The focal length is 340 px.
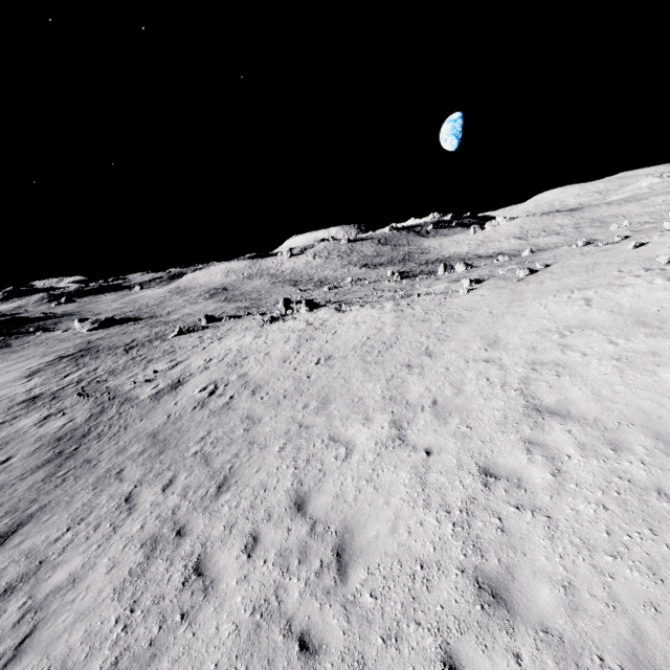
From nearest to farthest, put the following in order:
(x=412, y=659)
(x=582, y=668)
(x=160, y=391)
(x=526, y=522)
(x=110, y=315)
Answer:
(x=582, y=668) → (x=412, y=659) → (x=526, y=522) → (x=160, y=391) → (x=110, y=315)

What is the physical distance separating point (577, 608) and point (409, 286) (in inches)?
1024

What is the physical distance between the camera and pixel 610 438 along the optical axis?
6.18 meters

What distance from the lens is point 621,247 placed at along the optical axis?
14.5m

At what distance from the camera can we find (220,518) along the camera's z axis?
24.8ft

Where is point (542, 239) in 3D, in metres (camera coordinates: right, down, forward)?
(41.33, -19.05, 66.62)

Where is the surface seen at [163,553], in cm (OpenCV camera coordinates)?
(-360, 459, 705)

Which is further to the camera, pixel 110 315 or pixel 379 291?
pixel 110 315

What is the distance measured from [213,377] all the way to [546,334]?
50.6 ft

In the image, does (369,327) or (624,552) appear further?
(369,327)

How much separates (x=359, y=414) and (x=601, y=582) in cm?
638

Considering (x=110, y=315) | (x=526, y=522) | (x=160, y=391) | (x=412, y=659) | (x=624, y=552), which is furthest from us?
(x=110, y=315)

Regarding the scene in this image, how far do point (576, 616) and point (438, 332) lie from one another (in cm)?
1045

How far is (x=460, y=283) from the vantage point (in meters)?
20.6

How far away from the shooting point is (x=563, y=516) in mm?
5199

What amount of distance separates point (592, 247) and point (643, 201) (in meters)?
74.0

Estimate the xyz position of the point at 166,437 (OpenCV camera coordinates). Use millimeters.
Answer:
(-6207, 3771, 12375)

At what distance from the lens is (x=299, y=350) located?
60.1ft

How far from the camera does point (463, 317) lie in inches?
561

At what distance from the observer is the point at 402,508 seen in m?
6.36

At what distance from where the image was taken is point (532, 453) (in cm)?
650

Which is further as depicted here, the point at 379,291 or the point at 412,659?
the point at 379,291

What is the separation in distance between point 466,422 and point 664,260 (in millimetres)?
9538
